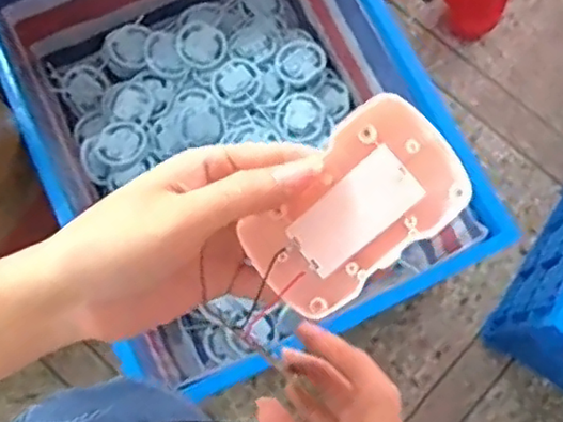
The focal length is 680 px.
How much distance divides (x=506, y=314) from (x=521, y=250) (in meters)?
0.18

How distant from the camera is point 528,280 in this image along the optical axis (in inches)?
53.98

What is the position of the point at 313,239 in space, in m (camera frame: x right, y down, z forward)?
(0.013, 0.012, 0.273)

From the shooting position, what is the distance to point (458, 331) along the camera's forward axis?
142.1 cm

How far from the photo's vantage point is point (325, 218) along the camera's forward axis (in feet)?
0.89

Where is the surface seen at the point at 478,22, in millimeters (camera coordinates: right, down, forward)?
(440, -421, 1517)

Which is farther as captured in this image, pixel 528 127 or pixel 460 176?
pixel 528 127

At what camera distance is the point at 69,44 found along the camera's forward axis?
141.3cm

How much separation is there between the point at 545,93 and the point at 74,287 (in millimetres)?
1478

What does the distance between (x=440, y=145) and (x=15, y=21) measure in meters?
1.19

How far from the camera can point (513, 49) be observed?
1.56m

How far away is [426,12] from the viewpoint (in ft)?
5.22

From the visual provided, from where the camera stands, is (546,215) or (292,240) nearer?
(292,240)

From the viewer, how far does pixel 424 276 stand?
1.03 m

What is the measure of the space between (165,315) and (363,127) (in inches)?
4.68

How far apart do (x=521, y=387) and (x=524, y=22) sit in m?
0.81

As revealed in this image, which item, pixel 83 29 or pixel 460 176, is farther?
pixel 83 29

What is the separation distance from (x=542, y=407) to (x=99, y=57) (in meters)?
1.18

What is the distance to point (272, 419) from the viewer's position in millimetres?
307

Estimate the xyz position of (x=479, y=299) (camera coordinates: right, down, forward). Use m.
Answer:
(0.418, 0.188, 1.437)

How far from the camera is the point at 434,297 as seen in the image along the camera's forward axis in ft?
4.69
